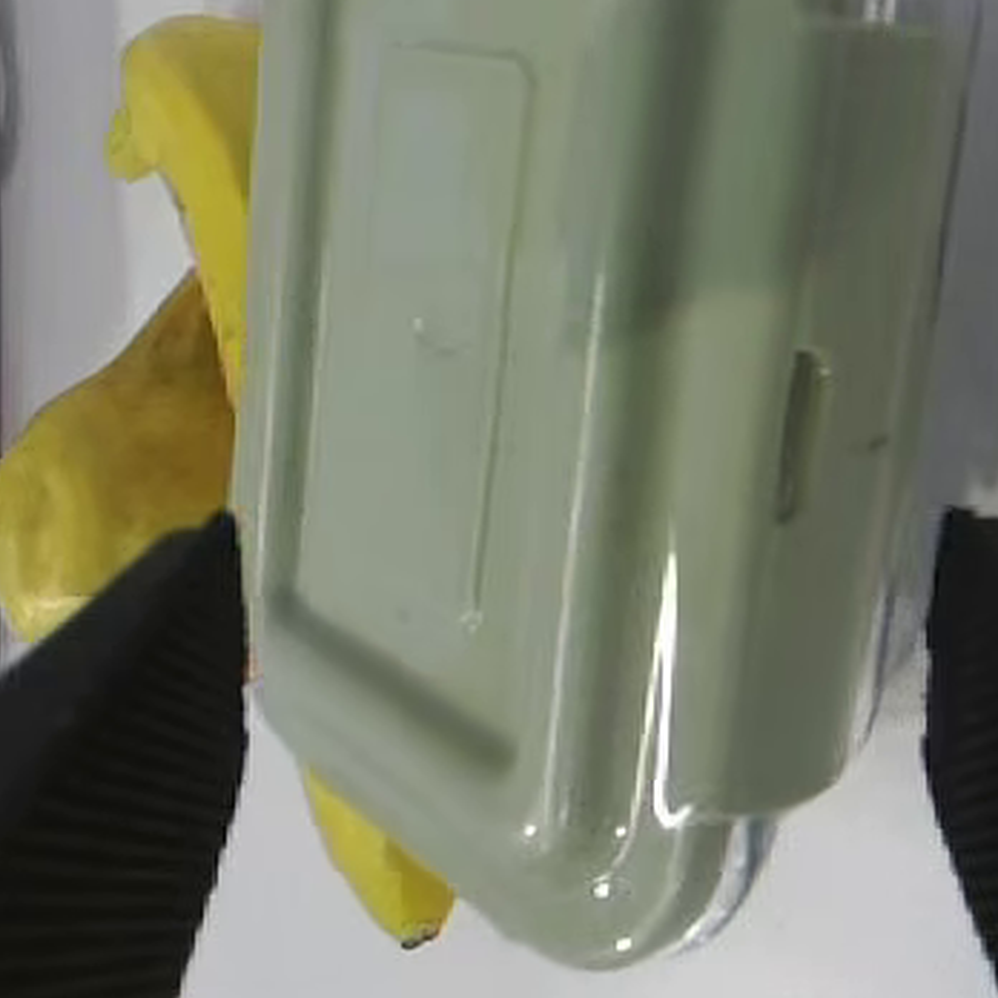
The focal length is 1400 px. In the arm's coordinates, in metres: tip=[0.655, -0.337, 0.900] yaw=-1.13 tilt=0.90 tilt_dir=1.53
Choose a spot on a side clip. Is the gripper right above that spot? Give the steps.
Side clip: pixel (813, 431)
Going straight down, the gripper lands at: (816, 550)
Offset right in the image: about 0.000 m
Offset up in the image: about 0.012 m
Image right, in the arm's axes = (cos(yaw), sin(yaw)) = (cos(-1.13), sin(-1.13)) = (0.427, -0.904)
Image up, in the arm's axes = (-sin(yaw), cos(yaw)) = (0.904, 0.427)
Move = offset right * image right + offset up * image up = 0.000 * (0.427, -0.904) + 0.012 * (0.904, 0.427) = (0.011, 0.005) m
Target = tip + move = (0.655, -0.337) + (0.011, 0.005) = (0.666, -0.332) m
Length of the move = sqrt(0.011^2 + 0.005^2) = 0.012 m
Lined up (within 0.02 m)? 0.012 < 0.02, so yes
